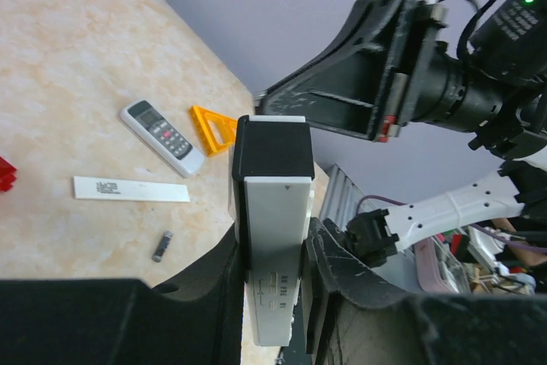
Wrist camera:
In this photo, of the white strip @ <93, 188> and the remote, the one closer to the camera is the white strip.
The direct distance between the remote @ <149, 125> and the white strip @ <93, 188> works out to 13 cm.
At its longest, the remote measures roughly 13 cm.
